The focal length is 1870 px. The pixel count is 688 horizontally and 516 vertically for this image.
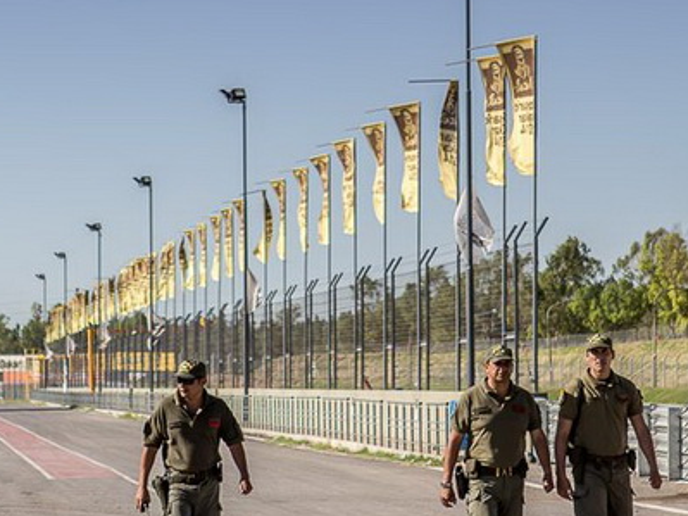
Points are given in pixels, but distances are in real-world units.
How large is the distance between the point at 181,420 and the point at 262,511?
11.3 m

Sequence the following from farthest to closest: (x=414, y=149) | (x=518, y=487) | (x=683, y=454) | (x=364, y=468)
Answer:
1. (x=414, y=149)
2. (x=364, y=468)
3. (x=683, y=454)
4. (x=518, y=487)

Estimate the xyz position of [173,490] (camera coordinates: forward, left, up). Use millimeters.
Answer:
(13187, 1203, -1640)

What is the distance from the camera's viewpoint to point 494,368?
43.1ft

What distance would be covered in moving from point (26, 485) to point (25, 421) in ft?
158

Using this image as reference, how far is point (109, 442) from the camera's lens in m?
51.6

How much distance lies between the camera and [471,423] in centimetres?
1333

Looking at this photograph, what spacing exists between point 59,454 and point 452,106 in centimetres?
1253

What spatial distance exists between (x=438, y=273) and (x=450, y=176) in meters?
5.14

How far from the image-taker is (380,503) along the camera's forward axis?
2572cm

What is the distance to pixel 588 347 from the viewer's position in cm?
1340

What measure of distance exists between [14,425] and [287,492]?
151 ft

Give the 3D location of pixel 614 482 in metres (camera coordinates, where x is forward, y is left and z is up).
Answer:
(13.20, -1.88, -1.56)

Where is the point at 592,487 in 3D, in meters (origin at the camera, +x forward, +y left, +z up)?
(13.14, -1.72, -1.59)

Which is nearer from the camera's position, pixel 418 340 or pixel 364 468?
pixel 364 468

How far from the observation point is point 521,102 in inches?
1376

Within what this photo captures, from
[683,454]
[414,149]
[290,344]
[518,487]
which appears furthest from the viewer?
[290,344]

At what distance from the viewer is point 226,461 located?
3982cm

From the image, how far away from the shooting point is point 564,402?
1320cm

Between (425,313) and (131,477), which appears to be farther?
(425,313)

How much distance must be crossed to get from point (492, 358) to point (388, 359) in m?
41.3

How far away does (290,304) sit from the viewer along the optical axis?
210 ft
